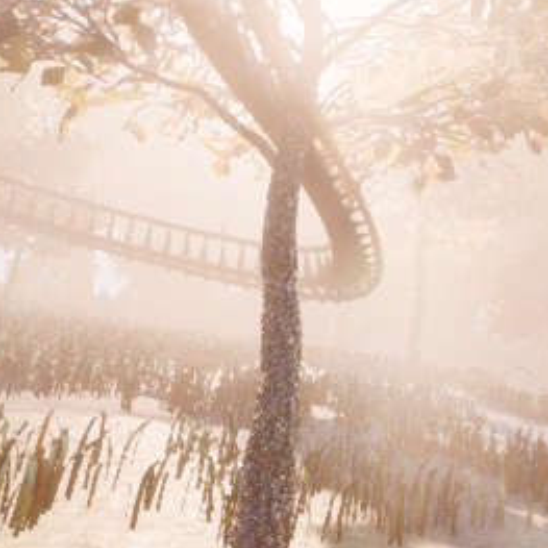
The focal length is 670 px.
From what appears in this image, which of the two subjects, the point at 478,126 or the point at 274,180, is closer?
the point at 274,180

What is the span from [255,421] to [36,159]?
35.9 metres

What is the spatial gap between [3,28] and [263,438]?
7331mm

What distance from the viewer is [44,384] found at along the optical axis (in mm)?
18680

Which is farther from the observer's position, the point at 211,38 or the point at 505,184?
the point at 505,184

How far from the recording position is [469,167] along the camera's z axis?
1542 inches

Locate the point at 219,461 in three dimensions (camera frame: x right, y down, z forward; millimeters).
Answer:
(-937, 3541, 14455)

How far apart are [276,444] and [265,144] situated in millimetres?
4903

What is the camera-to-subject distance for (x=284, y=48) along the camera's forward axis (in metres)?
11.1

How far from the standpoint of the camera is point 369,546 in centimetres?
1098

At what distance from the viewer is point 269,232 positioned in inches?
445

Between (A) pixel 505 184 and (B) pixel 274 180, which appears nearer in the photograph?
(B) pixel 274 180

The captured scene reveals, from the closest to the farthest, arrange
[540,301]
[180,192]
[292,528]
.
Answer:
[292,528] → [540,301] → [180,192]

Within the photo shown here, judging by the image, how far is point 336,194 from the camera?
14.0 meters

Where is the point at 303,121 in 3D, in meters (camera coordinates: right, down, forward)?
(0.55, -2.76, 11.70)

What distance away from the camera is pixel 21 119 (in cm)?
5252

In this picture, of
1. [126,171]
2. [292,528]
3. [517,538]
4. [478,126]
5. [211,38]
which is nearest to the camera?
[211,38]

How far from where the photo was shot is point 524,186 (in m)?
40.4

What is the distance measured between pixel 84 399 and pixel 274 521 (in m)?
9.99

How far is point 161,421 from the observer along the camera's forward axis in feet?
57.2

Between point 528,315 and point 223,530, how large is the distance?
44.1m

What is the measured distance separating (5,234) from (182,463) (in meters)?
32.5

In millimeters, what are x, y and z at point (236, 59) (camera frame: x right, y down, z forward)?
(-560, -3333, 10018)
